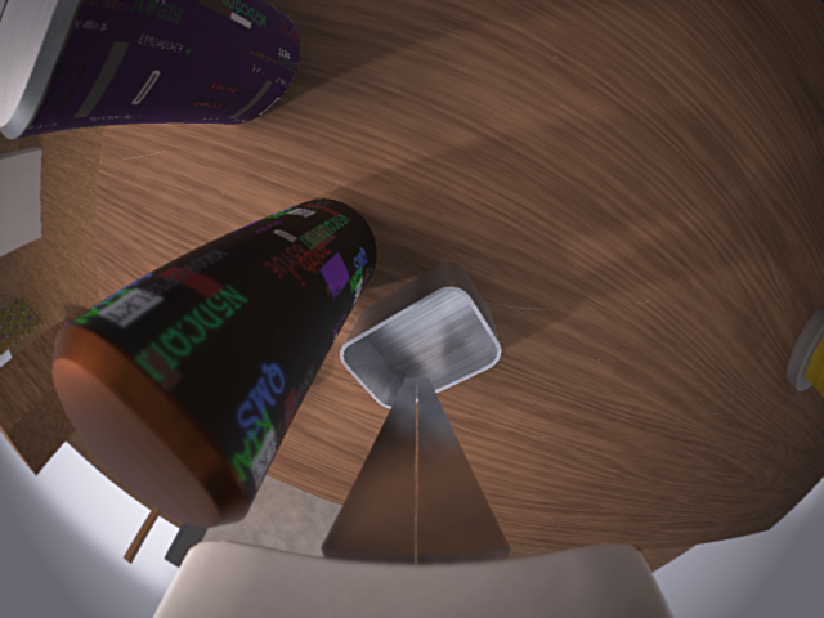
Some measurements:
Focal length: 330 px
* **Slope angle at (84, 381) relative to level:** 0 deg
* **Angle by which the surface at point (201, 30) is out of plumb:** 0 deg
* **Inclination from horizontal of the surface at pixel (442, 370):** 90 deg
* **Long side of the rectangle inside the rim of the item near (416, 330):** 2.5 inches
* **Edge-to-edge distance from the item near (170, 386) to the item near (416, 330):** 0.4 inches
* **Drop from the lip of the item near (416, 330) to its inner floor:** 1.2 inches
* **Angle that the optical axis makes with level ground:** 63 deg
